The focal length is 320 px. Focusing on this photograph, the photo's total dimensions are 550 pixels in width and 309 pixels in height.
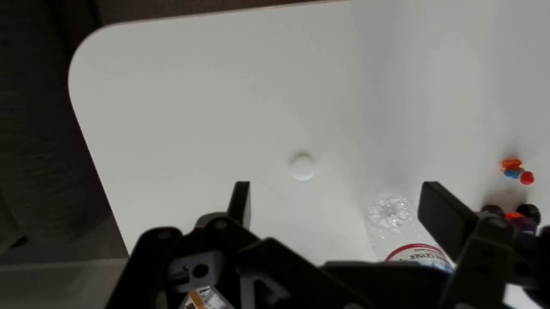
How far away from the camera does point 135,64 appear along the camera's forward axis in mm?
328

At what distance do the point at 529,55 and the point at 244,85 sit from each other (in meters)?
0.28

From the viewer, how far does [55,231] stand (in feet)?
2.69

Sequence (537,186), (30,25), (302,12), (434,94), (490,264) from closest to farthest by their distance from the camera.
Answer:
1. (490,264)
2. (302,12)
3. (434,94)
4. (537,186)
5. (30,25)

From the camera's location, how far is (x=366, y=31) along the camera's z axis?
30.1 cm

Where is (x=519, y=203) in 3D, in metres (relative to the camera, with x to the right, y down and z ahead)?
(0.282, 0.055, 0.368)

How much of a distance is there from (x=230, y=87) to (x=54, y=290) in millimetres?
1446

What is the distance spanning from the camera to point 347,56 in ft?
1.02

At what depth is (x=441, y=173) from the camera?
1.170 ft

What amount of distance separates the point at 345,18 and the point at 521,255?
0.25m

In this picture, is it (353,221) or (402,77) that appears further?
(353,221)

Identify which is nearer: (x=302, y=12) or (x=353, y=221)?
(x=302, y=12)

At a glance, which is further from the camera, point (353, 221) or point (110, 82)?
point (353, 221)

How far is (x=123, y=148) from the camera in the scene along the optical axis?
1.209ft

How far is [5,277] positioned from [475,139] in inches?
72.98

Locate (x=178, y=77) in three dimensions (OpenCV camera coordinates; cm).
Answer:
(-10.3, -8.3, 33.1)

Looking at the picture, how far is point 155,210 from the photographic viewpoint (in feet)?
1.31

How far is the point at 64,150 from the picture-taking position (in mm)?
770

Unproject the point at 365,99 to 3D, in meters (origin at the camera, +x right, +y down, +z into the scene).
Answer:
(0.091, -0.059, 0.328)

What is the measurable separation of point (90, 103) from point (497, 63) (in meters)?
0.42

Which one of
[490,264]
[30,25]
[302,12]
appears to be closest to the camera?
[490,264]

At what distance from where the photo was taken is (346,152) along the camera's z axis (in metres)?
0.35

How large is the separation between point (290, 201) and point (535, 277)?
11.03 inches
